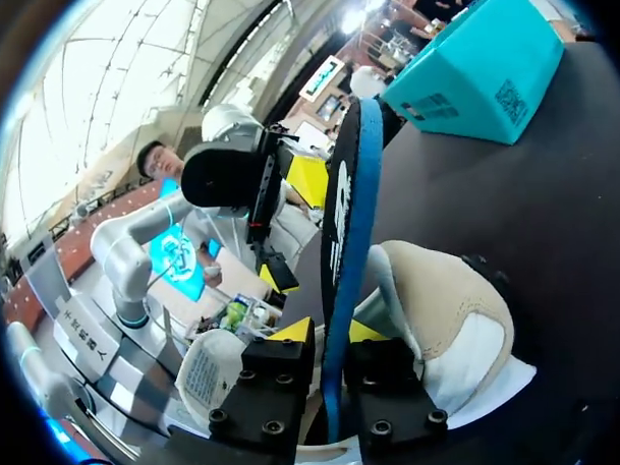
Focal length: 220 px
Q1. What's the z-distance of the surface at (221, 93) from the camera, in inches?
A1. 197

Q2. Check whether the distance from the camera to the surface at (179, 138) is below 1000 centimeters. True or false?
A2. True.

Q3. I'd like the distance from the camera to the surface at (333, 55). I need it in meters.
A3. 5.26

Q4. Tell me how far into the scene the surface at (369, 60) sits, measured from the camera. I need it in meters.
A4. 4.97

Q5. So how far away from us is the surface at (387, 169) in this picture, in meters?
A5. 0.54

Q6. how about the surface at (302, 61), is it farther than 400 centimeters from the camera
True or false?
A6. True.

